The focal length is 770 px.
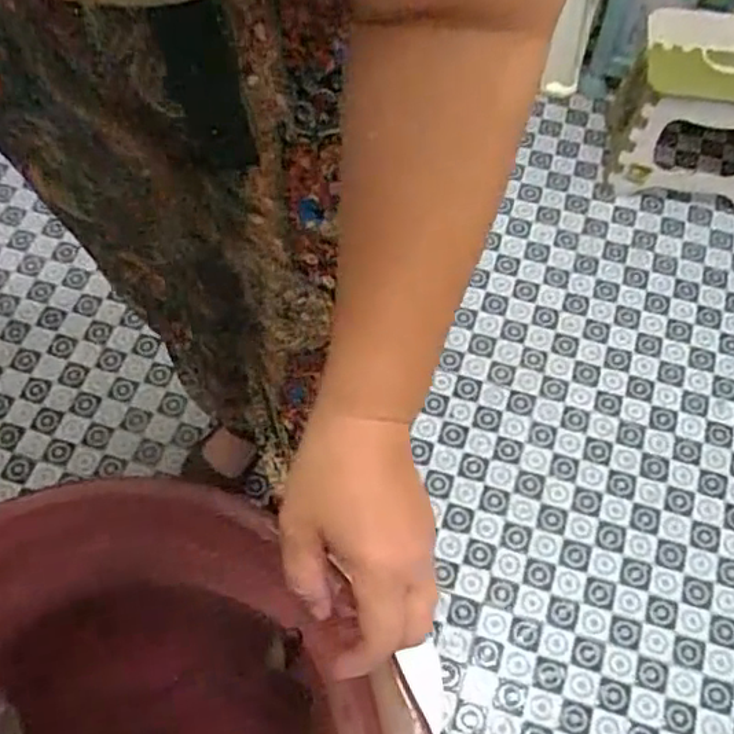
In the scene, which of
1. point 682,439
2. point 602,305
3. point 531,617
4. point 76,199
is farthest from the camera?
point 602,305

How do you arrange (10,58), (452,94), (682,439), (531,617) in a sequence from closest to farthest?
1. (452,94)
2. (10,58)
3. (531,617)
4. (682,439)

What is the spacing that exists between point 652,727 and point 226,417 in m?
0.615

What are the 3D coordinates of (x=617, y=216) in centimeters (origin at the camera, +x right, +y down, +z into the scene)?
(39.5, -23.4, 124.0)

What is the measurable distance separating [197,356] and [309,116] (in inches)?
16.32

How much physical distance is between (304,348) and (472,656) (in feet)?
1.495

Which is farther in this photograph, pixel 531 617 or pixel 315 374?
pixel 531 617

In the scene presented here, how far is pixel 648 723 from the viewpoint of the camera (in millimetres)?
854

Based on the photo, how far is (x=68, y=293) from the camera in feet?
3.836

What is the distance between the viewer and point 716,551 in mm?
959

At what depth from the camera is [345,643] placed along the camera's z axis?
0.365 metres

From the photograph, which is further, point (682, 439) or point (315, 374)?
point (682, 439)

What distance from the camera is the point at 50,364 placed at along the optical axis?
110.3 cm

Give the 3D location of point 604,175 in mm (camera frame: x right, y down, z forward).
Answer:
(372, -298, 1242)

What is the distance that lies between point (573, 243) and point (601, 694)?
2.170 ft

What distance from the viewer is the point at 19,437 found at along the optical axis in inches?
40.85

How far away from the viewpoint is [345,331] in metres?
0.345

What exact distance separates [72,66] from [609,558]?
0.789 meters

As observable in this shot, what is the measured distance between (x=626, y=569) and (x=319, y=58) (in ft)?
2.383

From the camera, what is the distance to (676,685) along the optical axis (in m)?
0.878

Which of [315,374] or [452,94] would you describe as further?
[315,374]

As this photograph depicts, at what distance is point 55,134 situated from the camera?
539 millimetres

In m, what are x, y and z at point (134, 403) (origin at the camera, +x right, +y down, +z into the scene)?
(-0.322, 0.052, 1.071)
